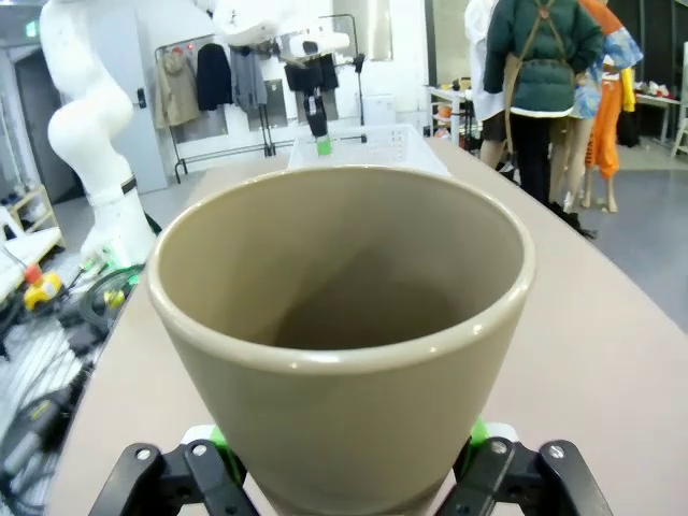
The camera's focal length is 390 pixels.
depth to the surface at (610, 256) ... 1.83 m.
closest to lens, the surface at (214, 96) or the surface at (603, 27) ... The surface at (603, 27).
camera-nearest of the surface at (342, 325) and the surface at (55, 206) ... The surface at (342, 325).
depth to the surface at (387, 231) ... 0.12 m.
